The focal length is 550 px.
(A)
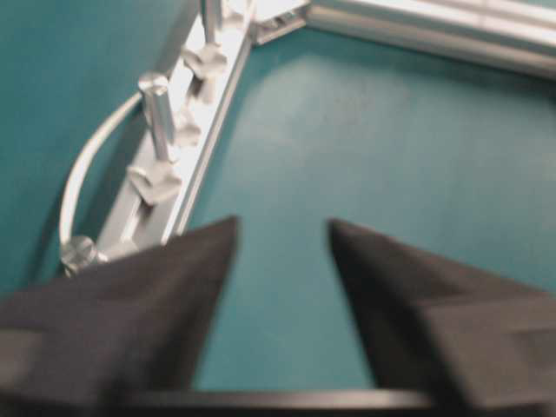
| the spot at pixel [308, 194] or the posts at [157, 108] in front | the posts at [157, 108] |
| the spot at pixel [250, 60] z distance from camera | 35.0 centimetres |
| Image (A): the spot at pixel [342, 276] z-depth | 15.8 centimetres |
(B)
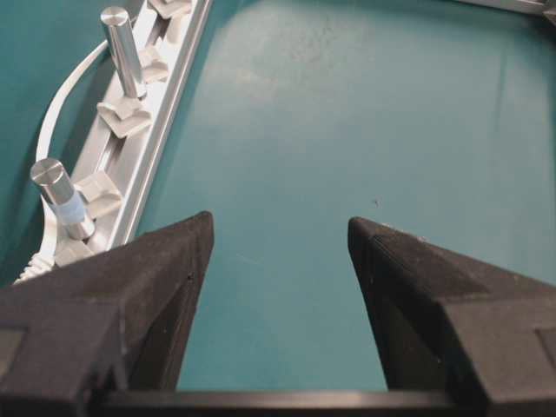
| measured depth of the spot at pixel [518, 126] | 32.3 centimetres |
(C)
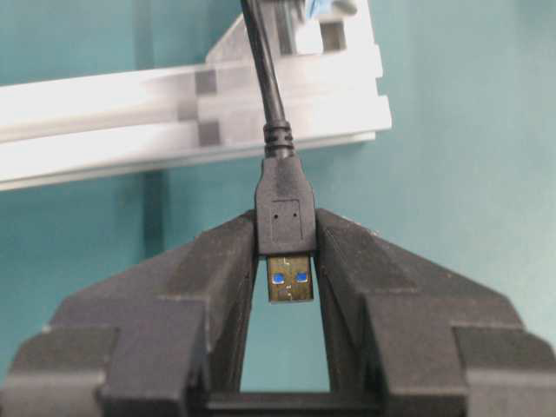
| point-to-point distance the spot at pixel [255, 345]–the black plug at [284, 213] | 9.1 centimetres |
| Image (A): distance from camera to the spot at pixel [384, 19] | 34.7 centimetres |
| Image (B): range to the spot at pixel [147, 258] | 11.3 centimetres |
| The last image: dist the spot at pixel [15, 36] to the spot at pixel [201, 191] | 9.0 centimetres |
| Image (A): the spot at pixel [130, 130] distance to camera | 31.7 centimetres |
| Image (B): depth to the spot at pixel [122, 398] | 8.2 centimetres |
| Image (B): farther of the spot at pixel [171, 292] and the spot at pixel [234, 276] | the spot at pixel [234, 276] |
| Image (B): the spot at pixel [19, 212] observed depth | 28.2 centimetres |
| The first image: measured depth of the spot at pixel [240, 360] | 25.7 centimetres |
